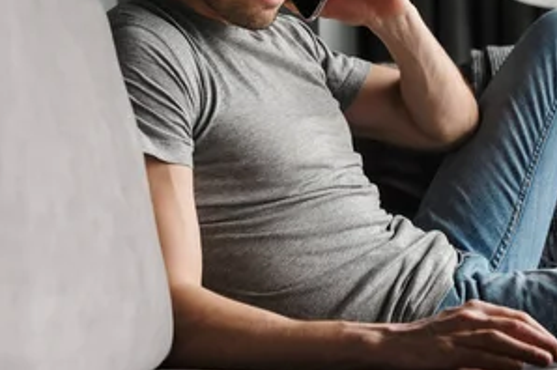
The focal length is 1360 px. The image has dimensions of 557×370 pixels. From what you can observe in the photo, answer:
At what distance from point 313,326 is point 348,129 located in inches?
22.6

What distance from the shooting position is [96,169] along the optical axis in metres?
0.93

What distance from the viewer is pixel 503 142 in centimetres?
184

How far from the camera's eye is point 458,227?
181 centimetres

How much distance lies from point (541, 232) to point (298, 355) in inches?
32.1

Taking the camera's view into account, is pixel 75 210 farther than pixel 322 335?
No

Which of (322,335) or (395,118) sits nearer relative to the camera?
(322,335)

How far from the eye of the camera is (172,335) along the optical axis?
1156 mm

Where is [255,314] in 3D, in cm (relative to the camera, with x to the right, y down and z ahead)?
(-2, 11, 119)

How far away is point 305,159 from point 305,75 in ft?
0.54

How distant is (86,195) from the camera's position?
0.89 metres

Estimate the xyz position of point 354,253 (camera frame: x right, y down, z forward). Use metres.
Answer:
(0.09, 0.08, 1.54)

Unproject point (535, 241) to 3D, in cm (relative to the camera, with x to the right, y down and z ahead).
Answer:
(36, 8, 189)

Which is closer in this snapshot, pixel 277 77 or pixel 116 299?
pixel 116 299

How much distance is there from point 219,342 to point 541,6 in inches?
85.2

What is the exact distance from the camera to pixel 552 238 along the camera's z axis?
201 centimetres

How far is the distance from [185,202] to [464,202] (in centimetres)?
63

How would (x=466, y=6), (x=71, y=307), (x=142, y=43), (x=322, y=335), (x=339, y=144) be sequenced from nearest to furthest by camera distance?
(x=71, y=307), (x=322, y=335), (x=142, y=43), (x=339, y=144), (x=466, y=6)

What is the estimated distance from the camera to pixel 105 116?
99cm

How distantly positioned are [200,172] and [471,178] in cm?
51

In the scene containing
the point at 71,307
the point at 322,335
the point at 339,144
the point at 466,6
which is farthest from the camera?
the point at 466,6

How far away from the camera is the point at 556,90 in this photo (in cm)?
183

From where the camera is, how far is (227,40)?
1.55 metres
